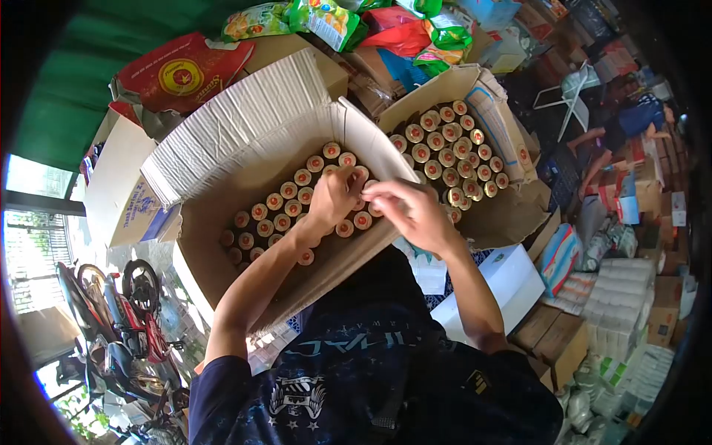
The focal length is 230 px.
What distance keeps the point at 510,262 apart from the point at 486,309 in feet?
3.840

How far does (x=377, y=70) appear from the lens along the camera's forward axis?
509 millimetres

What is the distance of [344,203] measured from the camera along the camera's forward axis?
0.398 m

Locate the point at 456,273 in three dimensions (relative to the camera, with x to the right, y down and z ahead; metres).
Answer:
(0.149, 0.075, 0.312)

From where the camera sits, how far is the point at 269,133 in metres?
0.397

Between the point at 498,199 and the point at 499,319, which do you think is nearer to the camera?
the point at 499,319

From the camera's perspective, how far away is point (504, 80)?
1.583 meters

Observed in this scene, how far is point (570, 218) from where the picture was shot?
1.479 metres

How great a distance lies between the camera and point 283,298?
2.037 feet

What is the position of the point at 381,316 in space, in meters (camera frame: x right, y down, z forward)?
(0.040, 0.147, 0.338)

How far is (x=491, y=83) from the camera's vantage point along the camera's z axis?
0.441 metres

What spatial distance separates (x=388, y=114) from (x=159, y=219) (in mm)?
704

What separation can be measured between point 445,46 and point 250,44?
567mm

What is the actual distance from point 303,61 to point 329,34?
0.232 m

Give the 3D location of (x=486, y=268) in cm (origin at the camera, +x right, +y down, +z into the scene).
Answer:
(83.9, 29.1, 128.5)

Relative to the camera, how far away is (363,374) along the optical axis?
201mm

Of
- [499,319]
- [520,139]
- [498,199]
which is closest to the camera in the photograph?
[499,319]

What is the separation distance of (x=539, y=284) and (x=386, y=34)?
1680 millimetres

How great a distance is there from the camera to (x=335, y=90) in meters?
0.543

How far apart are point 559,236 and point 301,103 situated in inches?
79.75

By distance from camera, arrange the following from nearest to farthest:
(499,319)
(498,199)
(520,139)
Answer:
(499,319) < (520,139) < (498,199)

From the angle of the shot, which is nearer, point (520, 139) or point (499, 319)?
point (499, 319)
